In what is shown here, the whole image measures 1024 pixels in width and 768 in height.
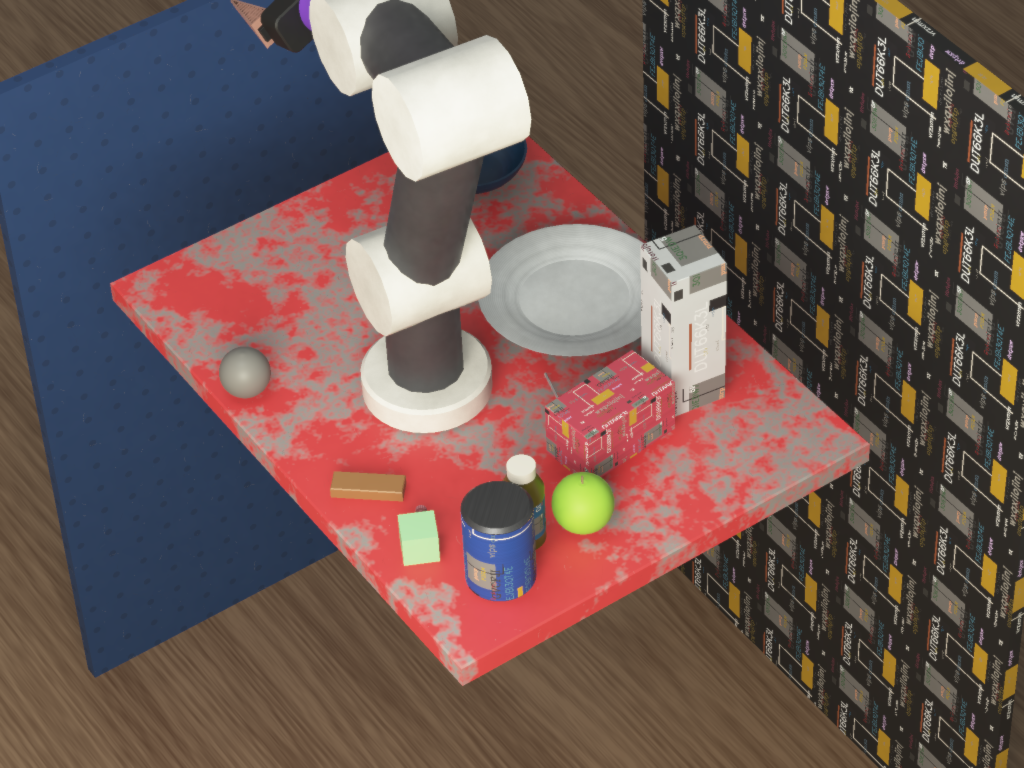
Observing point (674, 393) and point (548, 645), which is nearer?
point (674, 393)

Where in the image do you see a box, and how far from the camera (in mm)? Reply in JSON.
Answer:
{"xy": [610, 416], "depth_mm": 3404}

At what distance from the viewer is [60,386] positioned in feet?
13.51

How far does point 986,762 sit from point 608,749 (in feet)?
1.83

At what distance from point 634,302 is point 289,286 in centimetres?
39.3

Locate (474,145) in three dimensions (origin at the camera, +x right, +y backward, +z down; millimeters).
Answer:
(-36, -3115, -229)

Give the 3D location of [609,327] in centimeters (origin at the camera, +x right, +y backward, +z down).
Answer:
(10.8, -359.7, -6.3)

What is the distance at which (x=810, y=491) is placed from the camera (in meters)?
3.45

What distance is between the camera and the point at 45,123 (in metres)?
3.84

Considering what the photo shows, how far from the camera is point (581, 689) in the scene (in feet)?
14.59

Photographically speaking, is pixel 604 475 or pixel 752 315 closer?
pixel 604 475

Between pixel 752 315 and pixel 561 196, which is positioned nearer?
pixel 561 196

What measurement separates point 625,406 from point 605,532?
13.7 cm

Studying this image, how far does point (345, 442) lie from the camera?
3492 millimetres

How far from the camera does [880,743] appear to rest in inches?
169.13

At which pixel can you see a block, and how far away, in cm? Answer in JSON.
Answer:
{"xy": [368, 486], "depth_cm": 342.4}

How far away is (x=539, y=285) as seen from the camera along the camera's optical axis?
11.980 feet

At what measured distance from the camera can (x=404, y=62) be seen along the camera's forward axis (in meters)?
3.17

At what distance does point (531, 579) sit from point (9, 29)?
2.51 metres
